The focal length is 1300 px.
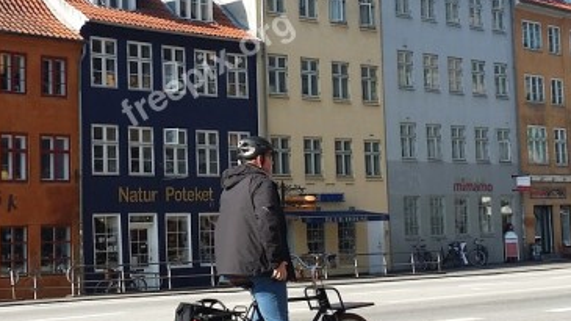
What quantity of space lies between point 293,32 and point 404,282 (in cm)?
1394

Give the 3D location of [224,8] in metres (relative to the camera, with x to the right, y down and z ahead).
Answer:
(-2.19, -5.44, 46.47)

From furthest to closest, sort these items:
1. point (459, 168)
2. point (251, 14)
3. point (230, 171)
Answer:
point (459, 168) > point (251, 14) > point (230, 171)

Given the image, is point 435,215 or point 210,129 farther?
point 435,215

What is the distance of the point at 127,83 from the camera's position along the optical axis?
134 ft

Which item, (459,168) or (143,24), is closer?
(143,24)

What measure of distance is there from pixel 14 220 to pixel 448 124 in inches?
880

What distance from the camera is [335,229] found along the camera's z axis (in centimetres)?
4765

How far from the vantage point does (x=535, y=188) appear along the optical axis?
58026mm

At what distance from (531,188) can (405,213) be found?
348 inches

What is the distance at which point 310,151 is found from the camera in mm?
47406

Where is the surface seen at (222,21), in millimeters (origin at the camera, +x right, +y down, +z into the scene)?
(-2190, -4874, 45389)

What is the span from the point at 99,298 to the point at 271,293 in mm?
24664

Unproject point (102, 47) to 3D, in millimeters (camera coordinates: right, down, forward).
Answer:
(-5677, -3493, 40131)

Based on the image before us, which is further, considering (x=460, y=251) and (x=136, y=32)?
(x=460, y=251)

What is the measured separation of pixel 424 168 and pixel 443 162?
4.31 ft

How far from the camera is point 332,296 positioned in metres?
26.8

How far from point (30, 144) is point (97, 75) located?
335cm

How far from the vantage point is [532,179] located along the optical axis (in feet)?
190

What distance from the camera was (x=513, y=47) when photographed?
58432 millimetres

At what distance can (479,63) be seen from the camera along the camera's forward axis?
56.3 meters

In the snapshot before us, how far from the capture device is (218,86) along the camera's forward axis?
4393 cm

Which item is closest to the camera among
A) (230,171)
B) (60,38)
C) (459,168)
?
(230,171)
